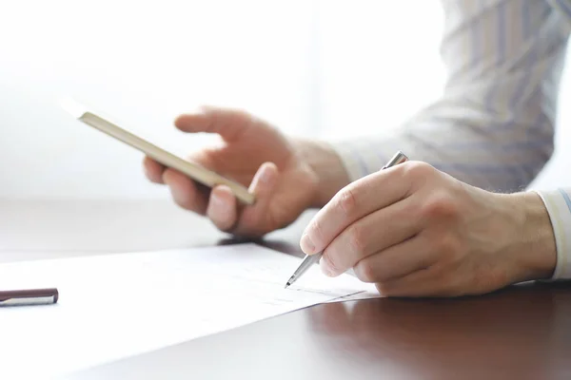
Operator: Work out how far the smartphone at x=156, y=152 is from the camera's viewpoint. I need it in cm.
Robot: The camera is separated from the smartphone at x=156, y=152 by 81.7 centimeters.
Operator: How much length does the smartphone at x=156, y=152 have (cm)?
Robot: The object referred to as the smartphone at x=156, y=152 is roughly 16.6 centimeters long.
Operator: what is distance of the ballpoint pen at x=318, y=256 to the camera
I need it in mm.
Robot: Measured from the camera, the ballpoint pen at x=318, y=256 is 628 millimeters away.
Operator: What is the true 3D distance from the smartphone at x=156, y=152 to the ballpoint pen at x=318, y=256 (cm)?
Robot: distance from the smartphone at x=156, y=152 to the ballpoint pen at x=318, y=256 is roughly 23.3 centimeters
